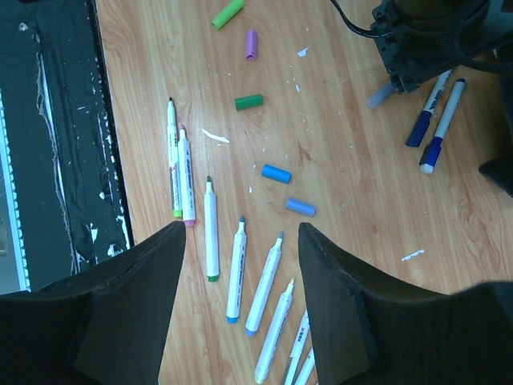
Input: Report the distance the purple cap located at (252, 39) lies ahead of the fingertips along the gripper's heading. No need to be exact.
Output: roughly 270 mm
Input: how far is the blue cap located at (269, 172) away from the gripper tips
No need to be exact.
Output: roughly 190 mm
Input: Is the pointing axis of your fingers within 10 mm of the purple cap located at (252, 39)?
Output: no
